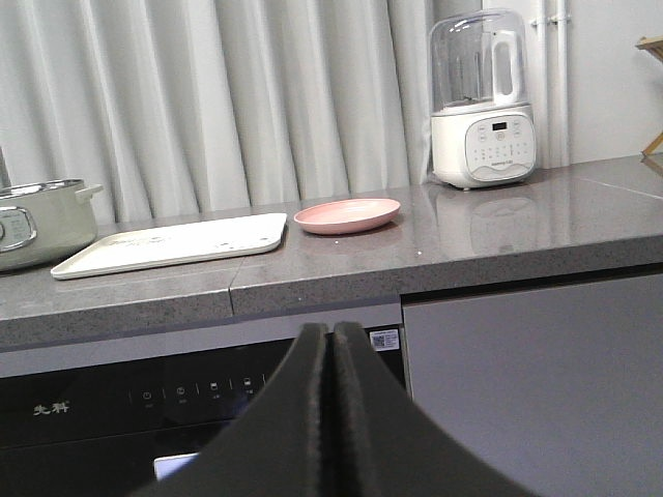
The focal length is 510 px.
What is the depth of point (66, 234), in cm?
95.0
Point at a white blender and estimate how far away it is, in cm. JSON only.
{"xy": [484, 142], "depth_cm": 107.5}
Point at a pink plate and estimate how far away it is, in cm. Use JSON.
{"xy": [376, 216], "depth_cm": 87.2}
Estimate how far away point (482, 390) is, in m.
0.745
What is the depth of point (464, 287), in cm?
69.4
